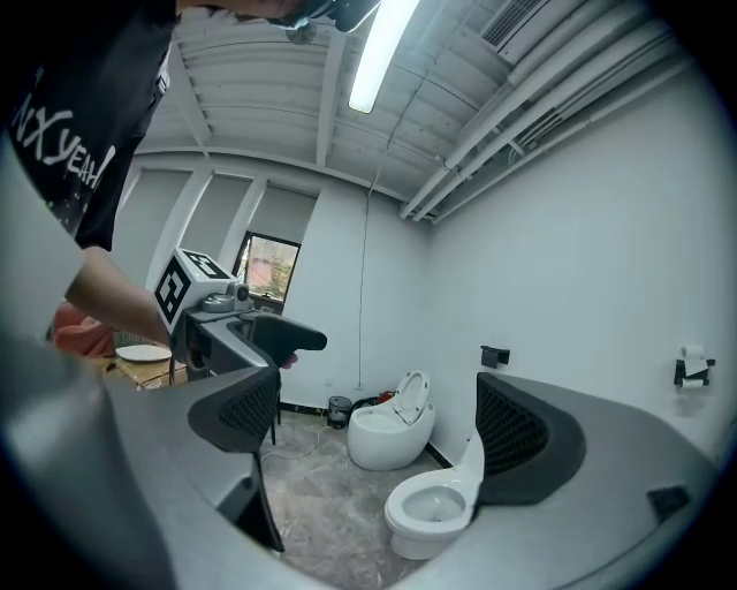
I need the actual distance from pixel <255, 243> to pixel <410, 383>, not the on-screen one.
Just about 241.0cm.
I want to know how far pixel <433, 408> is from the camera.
Roughly 114.1cm.
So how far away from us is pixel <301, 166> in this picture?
Roughly 176.5cm.
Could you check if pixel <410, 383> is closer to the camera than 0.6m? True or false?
false
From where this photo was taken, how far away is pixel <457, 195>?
Depth: 181.0cm.
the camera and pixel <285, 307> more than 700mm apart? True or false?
true
